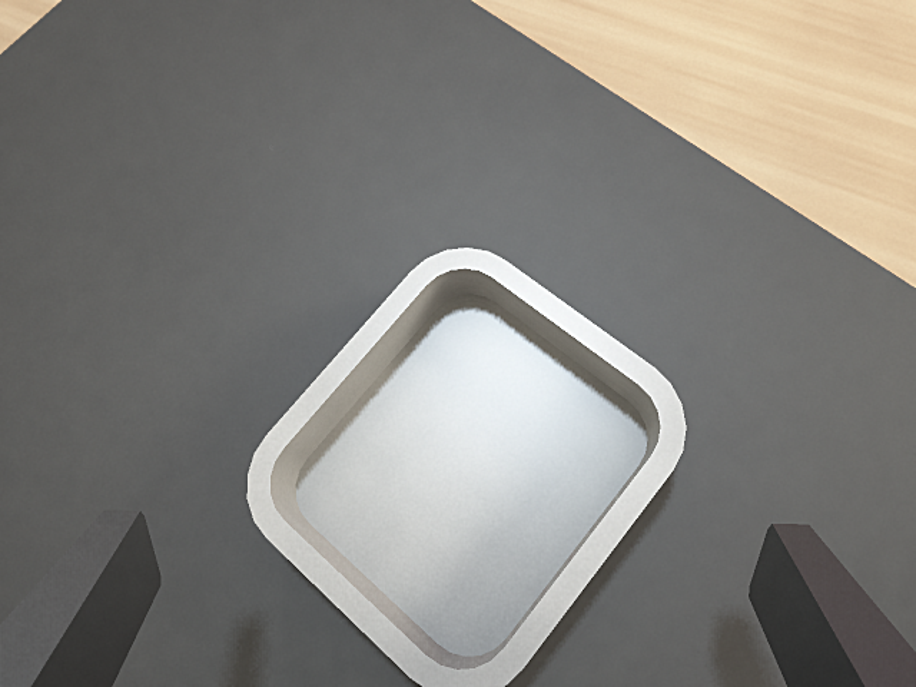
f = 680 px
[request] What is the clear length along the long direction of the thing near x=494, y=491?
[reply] 7 centimetres
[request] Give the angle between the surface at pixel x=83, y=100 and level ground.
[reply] 0°
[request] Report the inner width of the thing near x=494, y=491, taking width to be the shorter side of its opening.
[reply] 6 centimetres
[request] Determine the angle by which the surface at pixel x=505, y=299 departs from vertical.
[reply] 1°
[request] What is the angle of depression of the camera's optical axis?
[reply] 72°
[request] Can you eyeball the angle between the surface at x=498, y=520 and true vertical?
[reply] 90°
